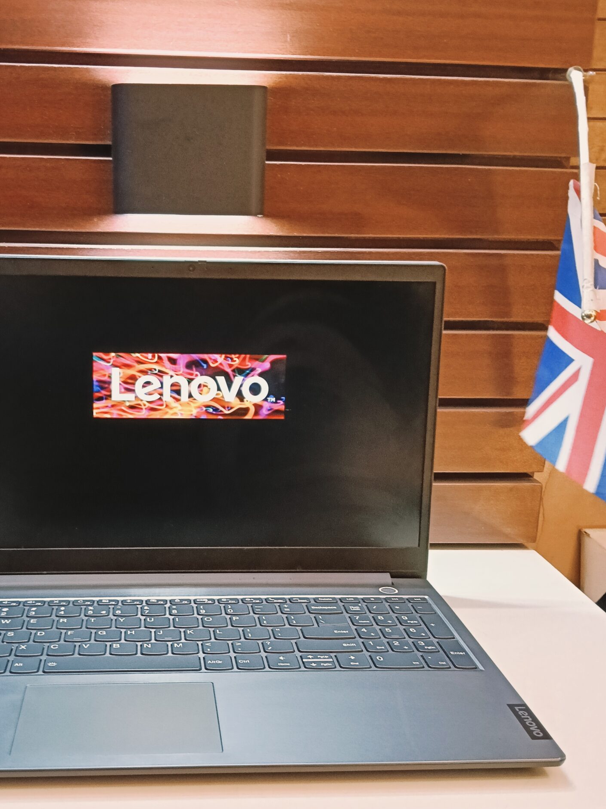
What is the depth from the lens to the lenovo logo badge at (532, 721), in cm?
46.7
